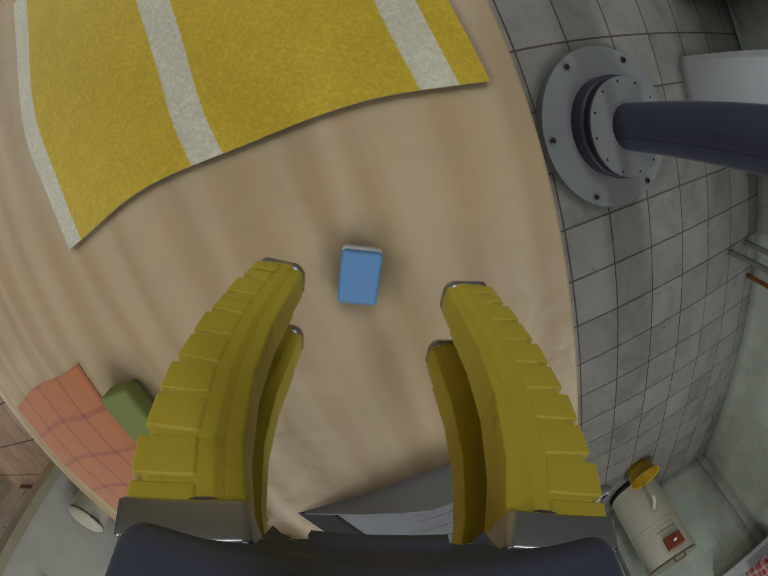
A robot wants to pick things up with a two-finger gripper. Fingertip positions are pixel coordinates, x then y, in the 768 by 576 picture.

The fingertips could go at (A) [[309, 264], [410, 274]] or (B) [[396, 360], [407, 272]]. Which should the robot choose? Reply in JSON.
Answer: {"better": "A", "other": "misses"}

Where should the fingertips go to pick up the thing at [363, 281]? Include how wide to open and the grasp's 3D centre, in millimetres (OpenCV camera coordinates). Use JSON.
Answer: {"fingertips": [[323, 268], [396, 275]], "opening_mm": 48, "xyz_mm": [-16, -11, 233]}

